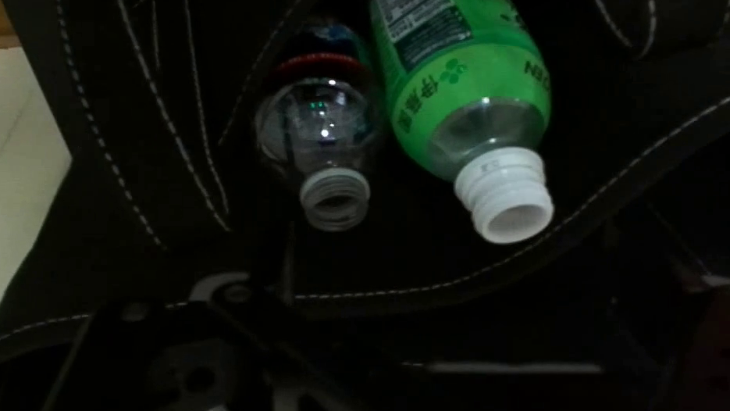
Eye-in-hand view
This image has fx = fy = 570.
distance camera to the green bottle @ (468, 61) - 21.0 centimetres
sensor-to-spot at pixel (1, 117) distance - 70.5 centimetres
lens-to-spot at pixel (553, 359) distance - 26.0 centimetres
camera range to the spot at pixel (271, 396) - 10.2 centimetres
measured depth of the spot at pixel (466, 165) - 20.8 centimetres
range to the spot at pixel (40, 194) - 58.8 centimetres
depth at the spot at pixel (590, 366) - 25.9 centimetres
